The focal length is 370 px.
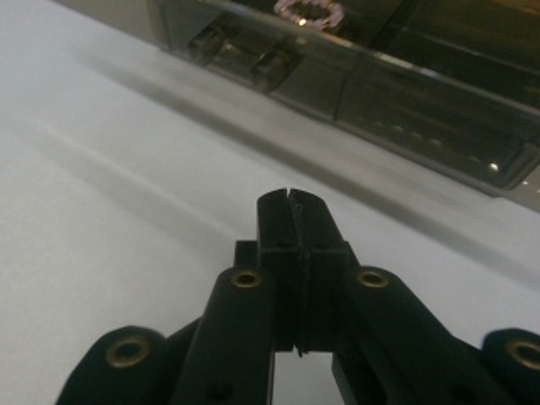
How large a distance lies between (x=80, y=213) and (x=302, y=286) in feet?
0.467

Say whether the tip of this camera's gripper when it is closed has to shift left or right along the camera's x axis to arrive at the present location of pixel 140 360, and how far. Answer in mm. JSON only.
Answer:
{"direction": "left", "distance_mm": 23}

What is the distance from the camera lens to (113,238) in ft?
0.562

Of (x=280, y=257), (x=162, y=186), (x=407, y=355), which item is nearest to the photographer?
(x=407, y=355)

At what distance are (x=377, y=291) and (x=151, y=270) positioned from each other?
0.395 ft

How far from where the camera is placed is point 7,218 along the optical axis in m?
0.173

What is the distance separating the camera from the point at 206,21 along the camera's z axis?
0.123 m

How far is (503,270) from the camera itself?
0.177m

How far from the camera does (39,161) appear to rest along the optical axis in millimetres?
194

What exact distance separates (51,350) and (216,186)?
0.104m

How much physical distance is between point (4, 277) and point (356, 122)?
0.162 metres

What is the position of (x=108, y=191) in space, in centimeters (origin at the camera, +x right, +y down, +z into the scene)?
(-8.4, -0.6, 18.6)

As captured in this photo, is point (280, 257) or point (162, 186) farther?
point (162, 186)

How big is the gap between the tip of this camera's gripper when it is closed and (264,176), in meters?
0.089

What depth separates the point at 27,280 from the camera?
15.7cm

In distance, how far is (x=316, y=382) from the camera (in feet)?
0.471

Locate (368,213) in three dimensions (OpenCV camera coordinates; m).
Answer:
(0.050, 0.006, 0.190)

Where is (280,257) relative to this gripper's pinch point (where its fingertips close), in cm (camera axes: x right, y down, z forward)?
(-0.1, 0.5, -3.4)

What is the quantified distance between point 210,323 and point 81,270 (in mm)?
126

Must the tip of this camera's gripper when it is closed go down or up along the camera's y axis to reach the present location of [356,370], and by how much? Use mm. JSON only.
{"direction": "down", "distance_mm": 26}

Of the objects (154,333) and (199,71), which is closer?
(154,333)

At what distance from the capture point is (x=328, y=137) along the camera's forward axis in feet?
0.717

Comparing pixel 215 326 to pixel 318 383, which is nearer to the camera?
pixel 215 326

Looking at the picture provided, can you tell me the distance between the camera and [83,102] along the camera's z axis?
22.2 centimetres

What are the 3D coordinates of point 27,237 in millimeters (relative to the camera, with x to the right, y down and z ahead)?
(-116, 17, 168)

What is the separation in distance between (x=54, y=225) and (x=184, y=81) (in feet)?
0.400

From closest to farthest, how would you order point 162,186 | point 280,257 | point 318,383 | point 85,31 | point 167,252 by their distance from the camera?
1. point 280,257
2. point 318,383
3. point 167,252
4. point 162,186
5. point 85,31
